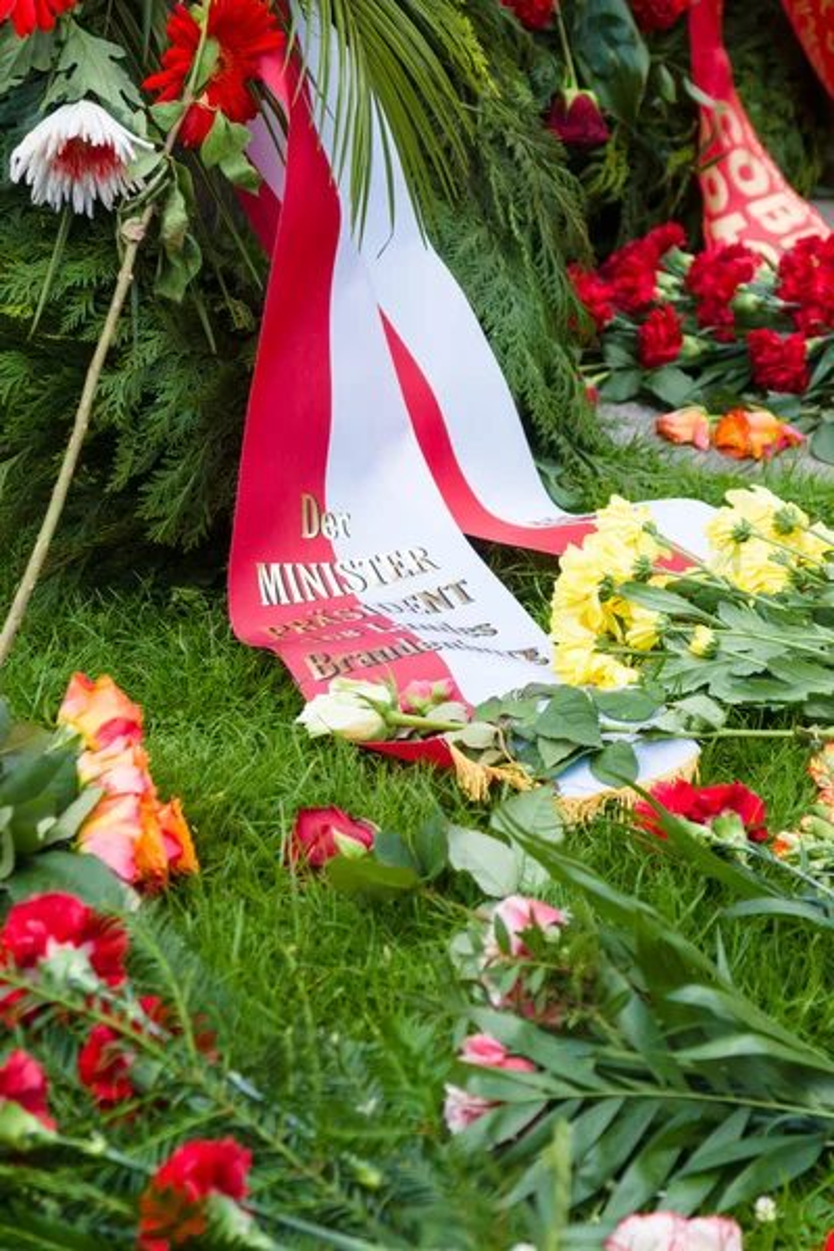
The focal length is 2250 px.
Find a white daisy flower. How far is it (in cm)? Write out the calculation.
Position in the image: (78, 159)
Endpoints: (11, 169), (151, 144)
Size in pixels = √((151 − 11)² + (169 − 144)²) = 142 px
Physical size ≈ 9.2 cm
Depth = focal length × physical size ÷ size in pixels = 2250 × 9.2 ÷ 142 = 145.8 cm
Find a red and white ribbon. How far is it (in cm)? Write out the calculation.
Position in the image: (368, 472)
Endpoints: (267, 65), (443, 759)
Size in pixels = √((443 − 267)² + (759 − 65)²) = 716 px
Physical size ≈ 50.1 cm
Depth = focal length × physical size ÷ size in pixels = 2250 × 50.1 ÷ 716 = 157.4 cm
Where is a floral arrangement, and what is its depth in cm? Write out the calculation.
Position in the image: (124, 789)
Endpoints: (82, 674), (159, 887)
Size in pixels = √((159 − 82)² + (887 − 674)²) = 226 px
Physical size ≈ 11.7 cm
Depth = focal length × physical size ÷ size in pixels = 2250 × 11.7 ÷ 226 = 116.5 cm
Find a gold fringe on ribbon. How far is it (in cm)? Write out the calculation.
Position in the image: (622, 795)
Endpoints: (561, 814), (697, 768)
Size in pixels = √((697 − 561)² + (814 − 768)²) = 144 px
Physical size ≈ 8.2 cm
Depth = focal length × physical size ÷ size in pixels = 2250 × 8.2 ÷ 144 = 128.1 cm
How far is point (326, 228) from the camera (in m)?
1.60
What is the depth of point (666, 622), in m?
1.42
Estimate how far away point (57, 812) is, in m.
1.14
